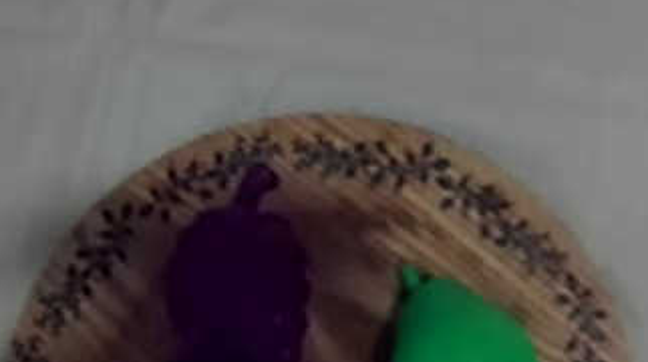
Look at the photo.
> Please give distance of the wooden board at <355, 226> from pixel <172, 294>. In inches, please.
3.9 in
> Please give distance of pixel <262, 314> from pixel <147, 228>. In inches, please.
3.5 in
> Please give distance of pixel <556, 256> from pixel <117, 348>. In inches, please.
8.8 in
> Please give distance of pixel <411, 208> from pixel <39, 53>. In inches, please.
9.0 in
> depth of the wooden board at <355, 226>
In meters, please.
0.393 m
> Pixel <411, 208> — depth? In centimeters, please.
39.2 cm
